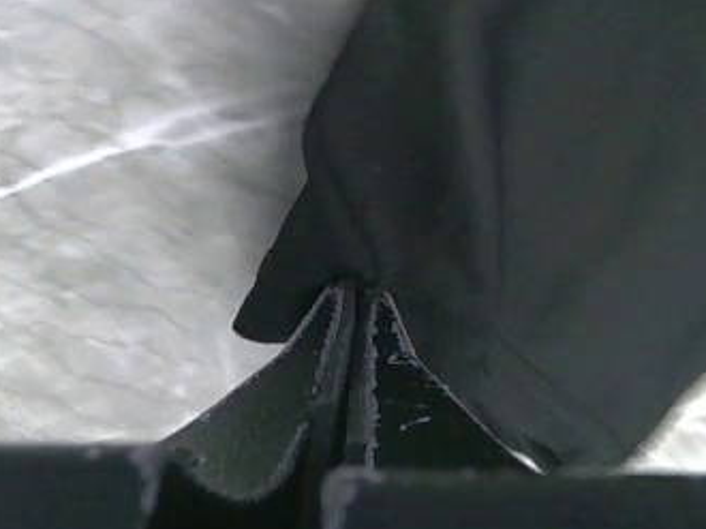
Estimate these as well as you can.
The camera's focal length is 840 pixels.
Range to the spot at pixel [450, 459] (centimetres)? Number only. 7.9
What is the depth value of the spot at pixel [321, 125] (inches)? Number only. 6.0
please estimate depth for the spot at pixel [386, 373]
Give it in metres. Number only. 0.102
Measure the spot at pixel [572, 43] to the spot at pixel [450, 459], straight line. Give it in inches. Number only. 3.9
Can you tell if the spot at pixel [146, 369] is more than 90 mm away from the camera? yes
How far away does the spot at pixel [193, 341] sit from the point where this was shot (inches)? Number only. 7.1
